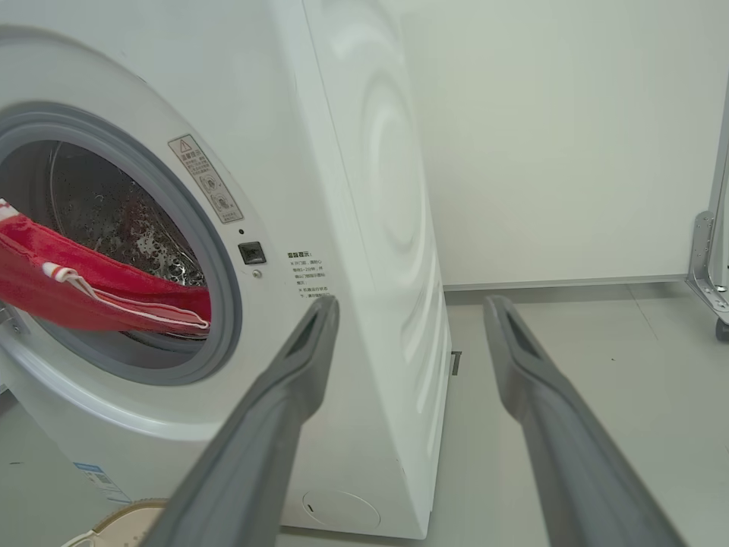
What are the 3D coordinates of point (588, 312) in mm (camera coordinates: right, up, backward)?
(569, -98, -902)

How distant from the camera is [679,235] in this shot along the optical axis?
78.8 cm

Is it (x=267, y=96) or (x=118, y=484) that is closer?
(x=267, y=96)

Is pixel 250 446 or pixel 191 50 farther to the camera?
pixel 191 50

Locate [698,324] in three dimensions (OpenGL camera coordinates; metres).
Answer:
(0.753, -0.113, -0.765)

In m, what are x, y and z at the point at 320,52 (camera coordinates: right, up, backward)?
(-0.035, 0.173, -0.309)

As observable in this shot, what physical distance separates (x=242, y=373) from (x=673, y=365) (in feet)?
2.644

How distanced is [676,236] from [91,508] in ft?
4.414

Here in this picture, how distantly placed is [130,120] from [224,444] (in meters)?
0.354

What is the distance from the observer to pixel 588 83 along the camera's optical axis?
72.8cm

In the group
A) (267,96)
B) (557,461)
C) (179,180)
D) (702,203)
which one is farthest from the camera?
(702,203)

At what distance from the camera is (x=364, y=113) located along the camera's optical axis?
0.396 metres

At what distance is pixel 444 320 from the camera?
0.819m

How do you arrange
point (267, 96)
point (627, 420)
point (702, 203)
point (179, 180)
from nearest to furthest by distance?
1. point (267, 96)
2. point (179, 180)
3. point (627, 420)
4. point (702, 203)

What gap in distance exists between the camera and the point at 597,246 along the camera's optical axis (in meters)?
0.853

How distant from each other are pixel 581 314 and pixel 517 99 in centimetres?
53.6

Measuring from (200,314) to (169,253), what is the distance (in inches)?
3.63

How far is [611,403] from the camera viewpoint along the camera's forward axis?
643 mm

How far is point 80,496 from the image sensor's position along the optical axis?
0.733m

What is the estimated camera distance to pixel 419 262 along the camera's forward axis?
0.604 m

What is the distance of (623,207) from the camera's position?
2.623 feet

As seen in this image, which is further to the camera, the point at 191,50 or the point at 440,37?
the point at 440,37

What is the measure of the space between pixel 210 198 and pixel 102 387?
36.6cm
